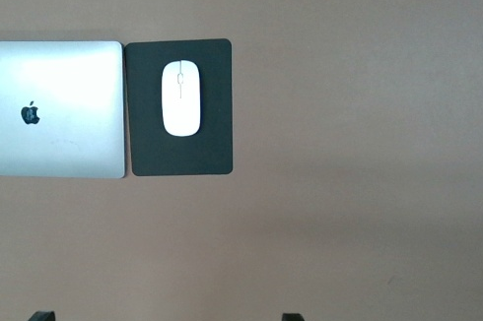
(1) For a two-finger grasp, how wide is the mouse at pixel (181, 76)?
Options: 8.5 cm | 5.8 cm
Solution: 5.8 cm
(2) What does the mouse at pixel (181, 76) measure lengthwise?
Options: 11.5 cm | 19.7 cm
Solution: 11.5 cm
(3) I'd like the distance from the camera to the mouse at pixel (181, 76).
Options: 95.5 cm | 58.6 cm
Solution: 58.6 cm
